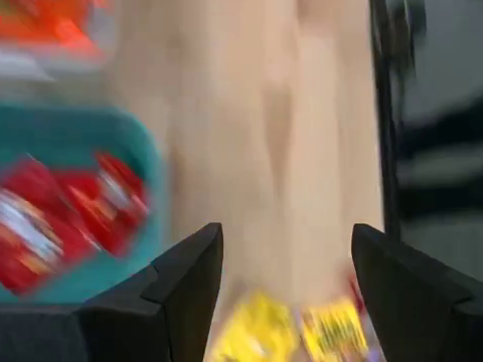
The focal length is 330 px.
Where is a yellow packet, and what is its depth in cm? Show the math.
Position in the image: (258, 338)
Endpoints: (224, 327), (294, 327)
Size in the image = 294 − 224 = 70 px
Actual size ≈ 6.6 cm
Distance from the camera = focal length × actual size ÷ size in the image = 330 × 6.6 ÷ 70 = 31.1 cm
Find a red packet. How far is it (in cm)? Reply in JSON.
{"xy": [34, 241], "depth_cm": 24.0}
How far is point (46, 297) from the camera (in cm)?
24.6
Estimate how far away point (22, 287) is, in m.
0.240
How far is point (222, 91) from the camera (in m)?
0.314
